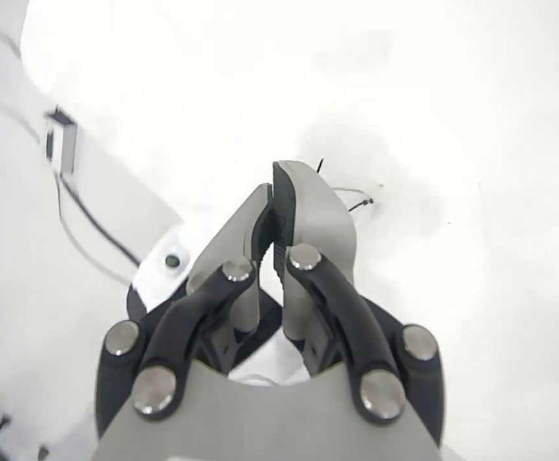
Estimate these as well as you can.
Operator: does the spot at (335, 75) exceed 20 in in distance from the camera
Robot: no
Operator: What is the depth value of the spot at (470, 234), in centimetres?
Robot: Roughly 31.2 cm.
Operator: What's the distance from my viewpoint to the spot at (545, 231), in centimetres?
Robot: About 29.0 cm.
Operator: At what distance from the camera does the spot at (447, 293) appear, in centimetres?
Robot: The camera is 35.1 cm from the spot at (447, 293).
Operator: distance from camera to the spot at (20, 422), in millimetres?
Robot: 2549 mm, roughly.
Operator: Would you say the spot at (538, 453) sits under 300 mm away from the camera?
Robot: no
